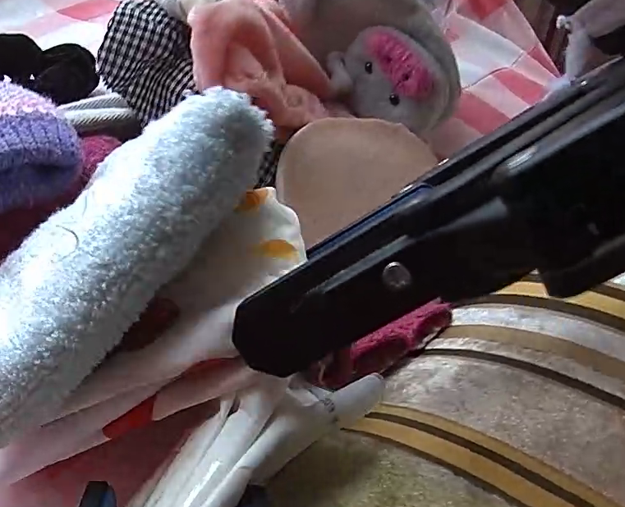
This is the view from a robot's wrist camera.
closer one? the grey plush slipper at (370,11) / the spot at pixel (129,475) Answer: Comparing the grey plush slipper at (370,11) with the spot at pixel (129,475), the nearer to the camera is the spot at pixel (129,475).
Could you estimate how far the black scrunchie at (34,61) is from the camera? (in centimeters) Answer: The distance from the camera to the black scrunchie at (34,61) is 28.1 cm.
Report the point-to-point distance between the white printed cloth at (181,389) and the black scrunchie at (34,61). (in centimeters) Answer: The segment joining the white printed cloth at (181,389) and the black scrunchie at (34,61) has a length of 27.7 cm.
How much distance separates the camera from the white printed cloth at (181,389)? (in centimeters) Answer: The distance between the camera and the white printed cloth at (181,389) comes out to 11.0 cm.
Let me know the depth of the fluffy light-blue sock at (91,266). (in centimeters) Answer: The fluffy light-blue sock at (91,266) appears at a camera distance of 9.8 cm.
